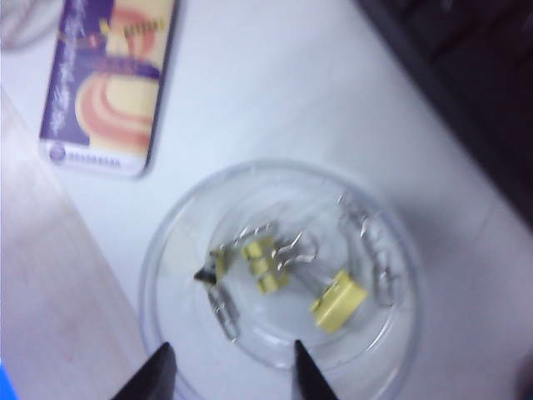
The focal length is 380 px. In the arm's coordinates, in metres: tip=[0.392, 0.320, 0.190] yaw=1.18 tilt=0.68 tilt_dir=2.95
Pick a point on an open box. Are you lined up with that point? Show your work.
Open box: pixel (176, 227)
Spot straight below the gripper: (286, 293)
Offset right in the picture ≈ -0.060 m
Offset up in the picture ≈ 0.034 m
Picture right, in the arm's axes = (cos(yaw), sin(yaw)) = (cos(1.18), sin(1.18)) = (0.381, 0.925)
Picture up, in the arm's axes = (-sin(yaw), cos(yaw)) = (-0.925, 0.381)
Move = offset right · picture right + offset up · picture up = -0.060 · (0.381, 0.925) + 0.034 · (-0.925, 0.381) = (-0.054, -0.043) m
Goal = tip + move = (0.392, 0.320) + (-0.054, -0.043) = (0.338, 0.277) m
Distance to move = √((-0.054)² + (-0.043)²) = 0.069 m
Lined up (within 0.02 m)? 0.069 ≥ 0.02, so no
